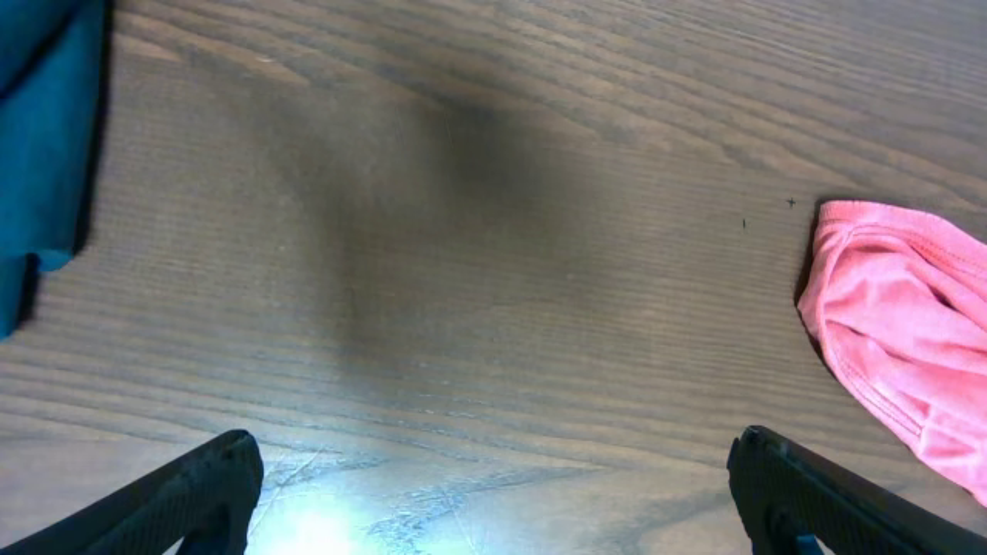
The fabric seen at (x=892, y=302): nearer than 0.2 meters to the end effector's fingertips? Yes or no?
No
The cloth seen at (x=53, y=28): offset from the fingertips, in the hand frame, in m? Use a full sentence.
From the current fingertip position, the cloth seen at (x=53, y=28) is reached by moving 0.186 meters left, 0.075 meters up and 0.162 meters forward.
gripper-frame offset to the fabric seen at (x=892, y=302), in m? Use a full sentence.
The hand-frame displacement from the fingertips to the fabric seen at (x=892, y=302) is 0.239 meters right, 0.074 meters down and 0.193 meters forward.
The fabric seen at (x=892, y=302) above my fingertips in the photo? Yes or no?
Yes.
